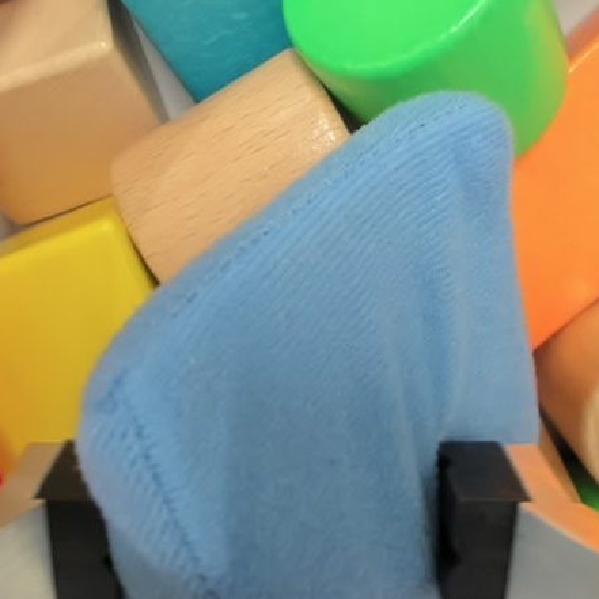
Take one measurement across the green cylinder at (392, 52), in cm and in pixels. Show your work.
Real size ~ 5.1 cm
Opposite edges: (299, 52), (565, 52)
Size in pixels = 565 - 299 = 266 px
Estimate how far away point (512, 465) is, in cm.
10.1
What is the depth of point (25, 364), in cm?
13.1
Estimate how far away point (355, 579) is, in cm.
9.5
